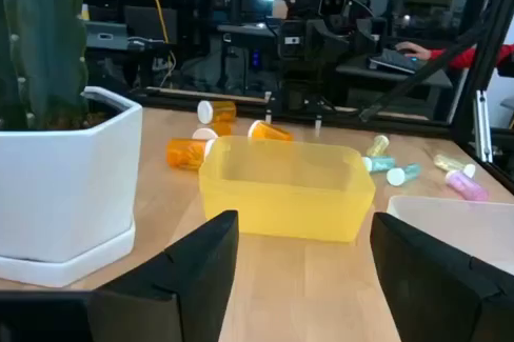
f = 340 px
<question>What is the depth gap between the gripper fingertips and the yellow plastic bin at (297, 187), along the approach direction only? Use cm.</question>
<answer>21.6</answer>
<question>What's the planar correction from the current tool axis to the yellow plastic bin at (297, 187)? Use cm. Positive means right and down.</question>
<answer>[1.0, 7.7]</answer>
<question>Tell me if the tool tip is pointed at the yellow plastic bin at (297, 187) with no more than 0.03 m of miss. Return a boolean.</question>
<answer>False</answer>
